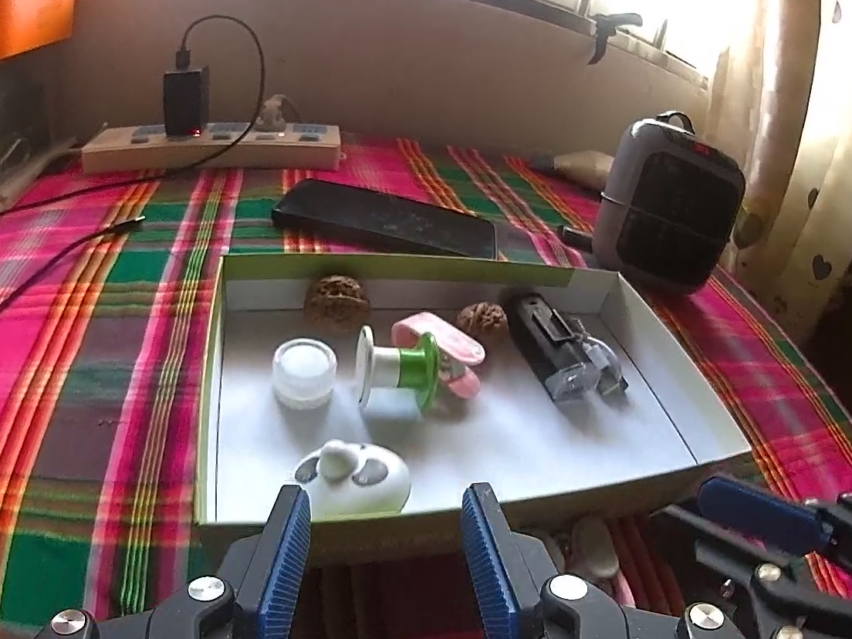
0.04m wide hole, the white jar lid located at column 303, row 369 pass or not yes
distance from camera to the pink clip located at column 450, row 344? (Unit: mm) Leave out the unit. 211
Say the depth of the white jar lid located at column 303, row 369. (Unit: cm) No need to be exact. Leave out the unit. 19
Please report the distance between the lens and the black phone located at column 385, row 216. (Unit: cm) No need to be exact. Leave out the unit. 33
